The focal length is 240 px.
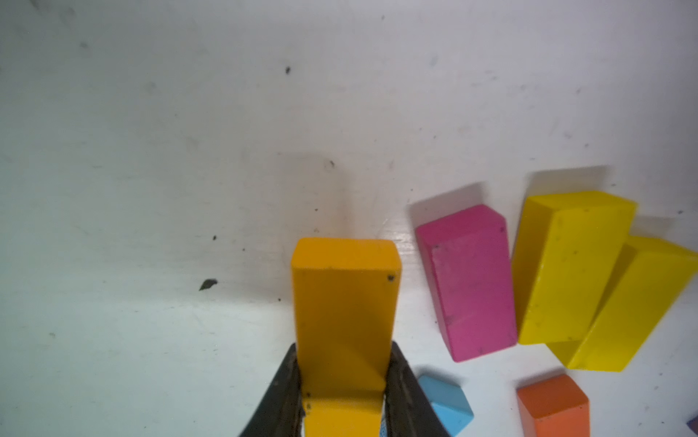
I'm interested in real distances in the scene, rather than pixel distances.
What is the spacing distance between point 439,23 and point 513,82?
0.100 ft

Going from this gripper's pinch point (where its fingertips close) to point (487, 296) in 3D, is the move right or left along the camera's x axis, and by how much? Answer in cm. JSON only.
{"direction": "right", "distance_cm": 5.7}

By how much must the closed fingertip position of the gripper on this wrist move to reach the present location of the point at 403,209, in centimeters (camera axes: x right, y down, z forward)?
(2.3, -5.3, 0.1)

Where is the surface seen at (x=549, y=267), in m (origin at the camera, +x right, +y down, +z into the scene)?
(0.079, 0.019, 0.094)

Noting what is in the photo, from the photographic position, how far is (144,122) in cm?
8.1

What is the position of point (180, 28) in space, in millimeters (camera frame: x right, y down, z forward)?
(-49, -52, 72)

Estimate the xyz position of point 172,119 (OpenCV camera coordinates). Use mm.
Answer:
(-57, -30, 81)

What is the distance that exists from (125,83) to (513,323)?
0.165 metres

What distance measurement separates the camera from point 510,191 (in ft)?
0.315

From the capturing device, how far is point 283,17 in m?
0.071

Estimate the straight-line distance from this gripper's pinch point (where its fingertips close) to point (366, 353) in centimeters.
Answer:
2.1

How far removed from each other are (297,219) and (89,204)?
0.076 m

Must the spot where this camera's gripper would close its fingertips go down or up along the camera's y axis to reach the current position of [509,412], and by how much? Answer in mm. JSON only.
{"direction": "down", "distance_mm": 62}

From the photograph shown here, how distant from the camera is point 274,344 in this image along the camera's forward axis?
0.121m

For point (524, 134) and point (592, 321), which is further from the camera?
point (592, 321)

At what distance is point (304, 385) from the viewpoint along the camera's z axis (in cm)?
8.3

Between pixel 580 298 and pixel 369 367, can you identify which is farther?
pixel 580 298

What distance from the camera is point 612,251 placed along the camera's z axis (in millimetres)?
92

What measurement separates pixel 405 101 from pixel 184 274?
4.24 inches

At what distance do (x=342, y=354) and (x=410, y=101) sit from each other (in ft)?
0.259

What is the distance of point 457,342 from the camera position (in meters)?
0.107

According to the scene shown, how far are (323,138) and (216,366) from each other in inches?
4.70

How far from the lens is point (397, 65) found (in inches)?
2.98

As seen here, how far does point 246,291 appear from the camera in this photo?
4.26 inches
